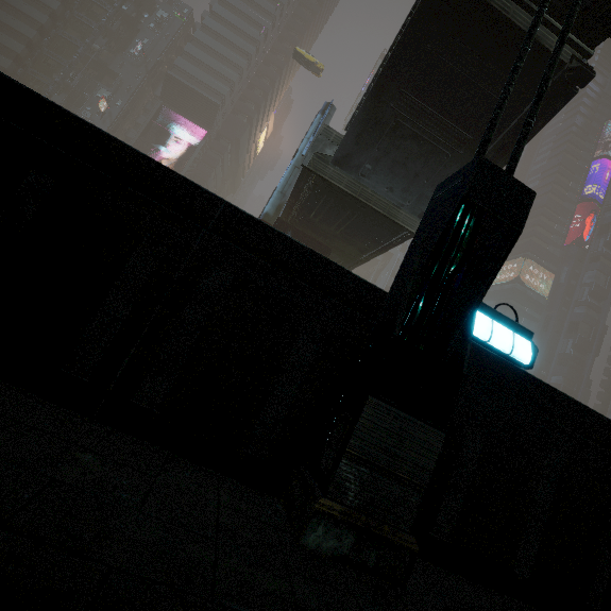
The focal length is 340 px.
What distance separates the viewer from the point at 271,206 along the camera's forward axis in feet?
57.9

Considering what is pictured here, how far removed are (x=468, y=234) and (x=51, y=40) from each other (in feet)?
247

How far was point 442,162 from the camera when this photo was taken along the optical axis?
37.6 feet

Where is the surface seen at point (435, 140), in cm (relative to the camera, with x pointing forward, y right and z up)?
(1106, 427, 544)

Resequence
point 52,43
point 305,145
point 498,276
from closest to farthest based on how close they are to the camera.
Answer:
point 305,145 → point 52,43 → point 498,276

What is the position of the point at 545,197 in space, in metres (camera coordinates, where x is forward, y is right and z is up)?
(77.09, 55.07, 25.01)

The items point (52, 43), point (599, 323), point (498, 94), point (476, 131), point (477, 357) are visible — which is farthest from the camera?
point (599, 323)

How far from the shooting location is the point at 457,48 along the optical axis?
929 centimetres

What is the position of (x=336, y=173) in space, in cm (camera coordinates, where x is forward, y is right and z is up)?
(1253, 115, 492)

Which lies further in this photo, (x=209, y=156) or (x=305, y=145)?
(x=209, y=156)

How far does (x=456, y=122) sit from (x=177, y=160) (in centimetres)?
7517

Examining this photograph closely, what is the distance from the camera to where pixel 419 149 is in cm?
1136

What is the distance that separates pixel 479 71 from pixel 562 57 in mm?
2005

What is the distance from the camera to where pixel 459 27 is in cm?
897

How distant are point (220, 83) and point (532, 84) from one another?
57.4 meters

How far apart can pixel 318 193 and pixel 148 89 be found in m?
61.3

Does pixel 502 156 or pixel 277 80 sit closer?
pixel 502 156

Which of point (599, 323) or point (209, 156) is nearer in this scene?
point (209, 156)

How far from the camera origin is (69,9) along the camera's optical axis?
52.3 meters

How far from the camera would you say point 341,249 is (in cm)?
1890

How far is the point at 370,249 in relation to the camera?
17147mm

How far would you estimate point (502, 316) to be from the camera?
11.6ft

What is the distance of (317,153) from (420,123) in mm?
3644
